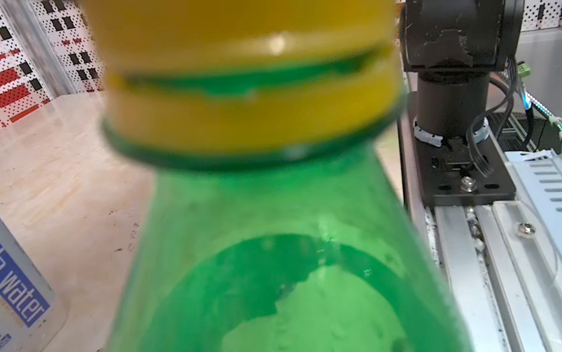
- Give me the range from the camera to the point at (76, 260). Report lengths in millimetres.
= 313
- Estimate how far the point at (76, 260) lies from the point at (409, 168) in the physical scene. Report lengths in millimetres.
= 315
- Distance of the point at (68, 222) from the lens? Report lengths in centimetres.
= 36.5
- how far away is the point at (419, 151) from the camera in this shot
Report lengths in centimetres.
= 31.6
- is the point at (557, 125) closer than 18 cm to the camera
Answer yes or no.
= No
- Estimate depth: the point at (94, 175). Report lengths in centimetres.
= 43.6
